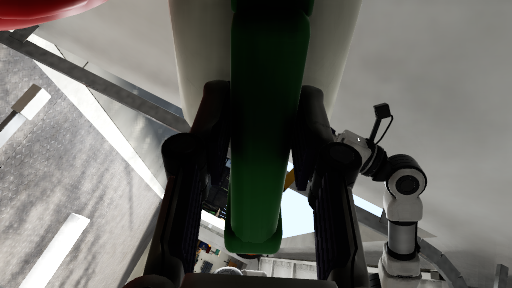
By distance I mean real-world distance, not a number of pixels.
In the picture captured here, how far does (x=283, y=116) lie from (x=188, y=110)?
106 millimetres

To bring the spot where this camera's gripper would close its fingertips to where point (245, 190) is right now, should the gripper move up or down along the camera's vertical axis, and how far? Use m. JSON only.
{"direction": "down", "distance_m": 0.032}

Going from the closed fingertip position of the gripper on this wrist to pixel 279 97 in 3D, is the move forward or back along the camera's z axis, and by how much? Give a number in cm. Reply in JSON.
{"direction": "back", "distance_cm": 2.3}

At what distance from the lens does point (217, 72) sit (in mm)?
168

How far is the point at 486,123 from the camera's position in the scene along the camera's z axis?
1.899 feet

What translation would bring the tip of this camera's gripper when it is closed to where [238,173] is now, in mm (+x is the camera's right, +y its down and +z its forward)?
(-11, 23, 6)

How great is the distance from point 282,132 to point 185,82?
0.095 meters

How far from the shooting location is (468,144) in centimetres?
65.2

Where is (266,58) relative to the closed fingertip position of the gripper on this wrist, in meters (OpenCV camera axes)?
(0.001, -0.019, -0.033)

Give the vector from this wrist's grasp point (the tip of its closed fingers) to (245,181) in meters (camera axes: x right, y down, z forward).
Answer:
(-0.008, 0.028, 0.008)

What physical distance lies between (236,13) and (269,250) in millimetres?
140

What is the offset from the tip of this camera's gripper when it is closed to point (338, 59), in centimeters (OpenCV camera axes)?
(4.6, -4.0, 4.2)

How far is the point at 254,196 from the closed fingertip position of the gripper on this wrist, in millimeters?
39

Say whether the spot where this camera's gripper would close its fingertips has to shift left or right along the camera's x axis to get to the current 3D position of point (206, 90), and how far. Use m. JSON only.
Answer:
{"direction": "left", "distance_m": 0.024}

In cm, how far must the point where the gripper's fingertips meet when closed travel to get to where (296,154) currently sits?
2.4

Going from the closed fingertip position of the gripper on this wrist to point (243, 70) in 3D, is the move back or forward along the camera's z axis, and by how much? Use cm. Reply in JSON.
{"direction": "back", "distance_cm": 3.0}

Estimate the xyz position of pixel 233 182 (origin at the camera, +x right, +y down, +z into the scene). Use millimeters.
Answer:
(-11, 19, 150)

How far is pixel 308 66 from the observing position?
0.540 feet

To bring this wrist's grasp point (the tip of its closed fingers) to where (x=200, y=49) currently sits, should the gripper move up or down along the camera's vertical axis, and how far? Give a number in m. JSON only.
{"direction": "up", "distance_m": 0.042}

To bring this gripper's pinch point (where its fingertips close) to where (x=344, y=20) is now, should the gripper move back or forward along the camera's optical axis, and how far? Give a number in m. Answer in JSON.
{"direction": "forward", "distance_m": 0.024}
